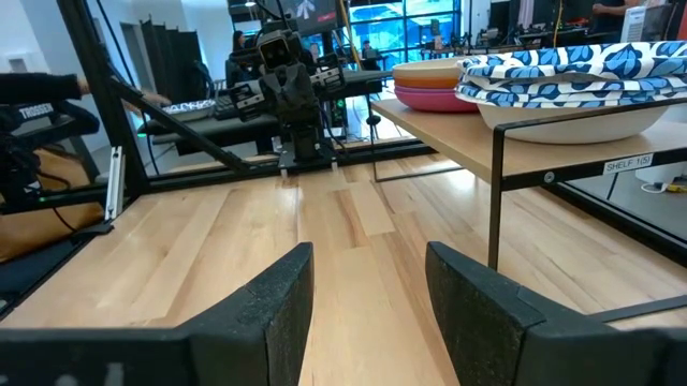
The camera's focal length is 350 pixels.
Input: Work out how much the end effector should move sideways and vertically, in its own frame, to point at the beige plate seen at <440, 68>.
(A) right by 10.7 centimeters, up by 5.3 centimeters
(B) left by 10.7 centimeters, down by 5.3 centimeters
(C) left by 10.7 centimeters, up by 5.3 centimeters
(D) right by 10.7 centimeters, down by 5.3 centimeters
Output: (A)
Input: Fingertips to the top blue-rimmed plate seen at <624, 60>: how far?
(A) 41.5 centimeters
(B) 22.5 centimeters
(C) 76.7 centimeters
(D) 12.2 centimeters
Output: (B)
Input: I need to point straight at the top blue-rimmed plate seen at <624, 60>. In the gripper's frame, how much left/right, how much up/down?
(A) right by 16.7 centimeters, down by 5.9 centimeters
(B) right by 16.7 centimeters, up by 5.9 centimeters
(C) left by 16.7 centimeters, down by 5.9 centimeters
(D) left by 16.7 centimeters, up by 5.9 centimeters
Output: (B)
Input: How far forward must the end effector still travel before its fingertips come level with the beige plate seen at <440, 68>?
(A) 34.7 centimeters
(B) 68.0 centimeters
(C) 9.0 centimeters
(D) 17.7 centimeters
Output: (A)
